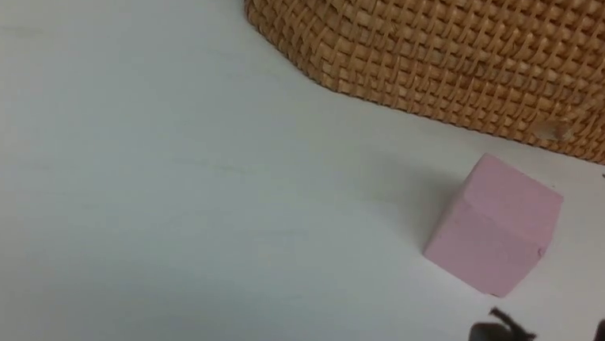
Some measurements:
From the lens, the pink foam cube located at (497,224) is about 0.252 meters away.
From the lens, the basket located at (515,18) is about 0.306 meters away.
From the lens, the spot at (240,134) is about 0.292 meters away.
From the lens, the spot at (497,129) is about 0.351 meters away.
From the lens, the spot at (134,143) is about 0.268 meters away.
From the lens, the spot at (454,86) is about 0.331 meters away.
